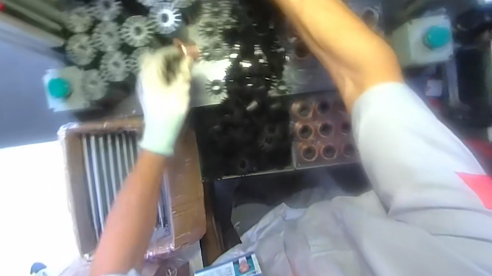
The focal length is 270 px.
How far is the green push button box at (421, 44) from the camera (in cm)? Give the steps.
Edges: (392, 46), (452, 36)
Actual size ~ 11.3 cm
Size in pixels = sqrt((452 - 392)**2 + (46 - 36)**2) = 61 px
Distance = focal length * actual size / size in pixels = 270 * 11.3 / 61 = 50.0 cm
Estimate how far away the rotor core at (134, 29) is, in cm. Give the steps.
Edges: (119, 31), (154, 31)
Actual size ~ 6.1 cm
Size in pixels = 154 - 119 = 35 px
Distance = focal length * actual size / size in pixels = 270 * 6.1 / 35 = 47.1 cm
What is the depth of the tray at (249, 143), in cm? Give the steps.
Edges: (197, 146), (291, 134)
Actual size ~ 20.2 cm
Size in pixels = sqrt((291 - 197)**2 + (146 - 134)**2) = 95 px
Distance = focal length * actual size / size in pixels = 270 * 20.2 / 95 = 57.4 cm
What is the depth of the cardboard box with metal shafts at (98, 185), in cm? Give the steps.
Edges: (66, 187), (203, 187)
Actual size ~ 30.9 cm
Size in pixels = 203 - 66 = 137 px
Distance = focal length * actual size / size in pixels = 270 * 30.9 / 137 = 60.9 cm
